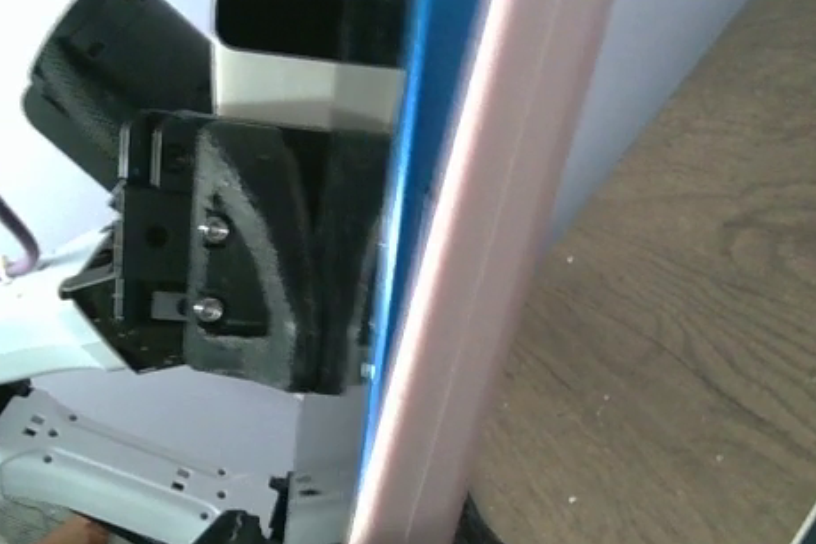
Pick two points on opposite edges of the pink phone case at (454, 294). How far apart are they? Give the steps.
Real size ≈ 1.1 cm
Edges: (415, 285), (519, 310)
Size in pixels = √((519 − 415)² + (310 − 285)²) = 107 px
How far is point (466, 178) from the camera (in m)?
0.069
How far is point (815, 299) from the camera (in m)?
0.391
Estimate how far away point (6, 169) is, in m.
0.687
